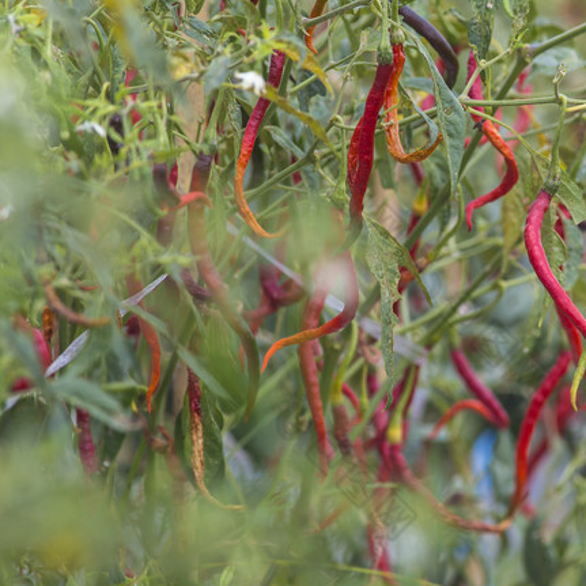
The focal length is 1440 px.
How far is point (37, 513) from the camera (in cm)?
71.9
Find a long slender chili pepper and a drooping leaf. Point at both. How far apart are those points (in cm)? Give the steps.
Long slender chili pepper: pixel (215, 276), depth ≈ 80.1 cm
Drooping leaf: pixel (388, 282), depth ≈ 78.6 cm
Gap in the image plane ≈ 9.7 cm
Depth gap = 80.1 - 78.6 = 1.5 cm
Straight-line distance = sqrt(gap in the image plane^2 + depth gap^2) = sqrt(9.7^2 + 1.5^2) = 9.8 cm
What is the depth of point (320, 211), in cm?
84.8
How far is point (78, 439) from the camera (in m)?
0.89
